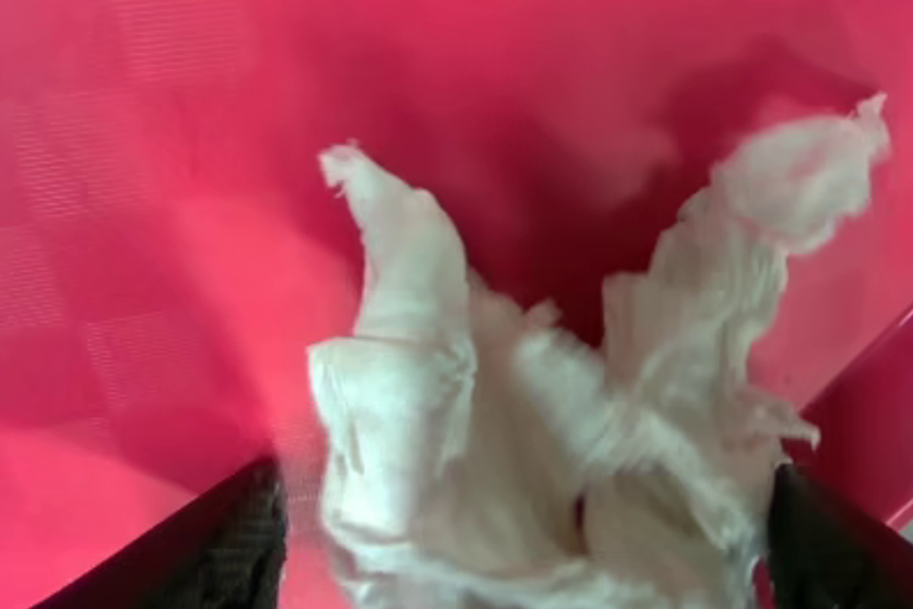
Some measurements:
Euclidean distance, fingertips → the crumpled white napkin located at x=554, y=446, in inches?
0.6 inches
